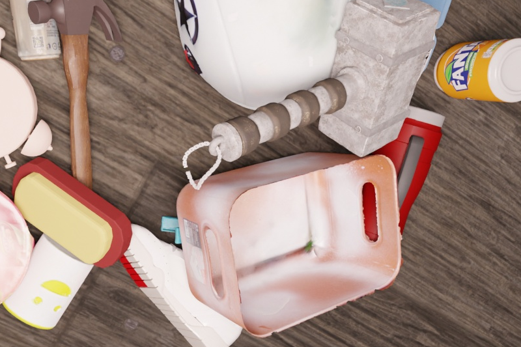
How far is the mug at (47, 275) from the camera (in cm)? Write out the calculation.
Opposite edges: (67, 251), (22, 322)
Real span across the view ≈ 11.3 cm
Span in the image = √((67 - 22)² + (322 - 251)²) = 84 px
Focal length ≈ 600 px
Distance from the camera = focal length × real span / span in the image = 600 × 11.3 / 84 = 80.7 cm
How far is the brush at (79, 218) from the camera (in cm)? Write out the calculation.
Opposite edges: (16, 172), (125, 252)
Real span across the view ≈ 17.4 cm
Span in the image = √((125 - 16)² + (252 - 172)²) = 135 px
Distance from the camera = focal length × real span / span in the image = 600 × 17.4 / 135 = 77.3 cm
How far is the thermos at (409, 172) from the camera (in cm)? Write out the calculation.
Opposite edges: (421, 108), (371, 240)
Real span across the view ≈ 20.0 cm
Span in the image = √((421 - 371)² + (240 - 108)²) = 141 px
Distance from the camera = focal length × real span / span in the image = 600 × 20.0 / 141 = 85.1 cm
